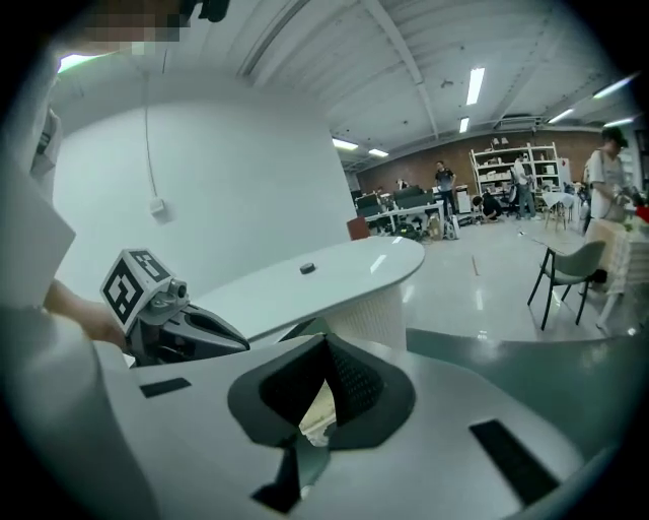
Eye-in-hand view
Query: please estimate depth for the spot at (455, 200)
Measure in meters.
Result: 3.635 metres
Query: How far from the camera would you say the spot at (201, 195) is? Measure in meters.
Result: 0.754 metres
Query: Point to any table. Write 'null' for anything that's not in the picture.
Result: (305, 276)
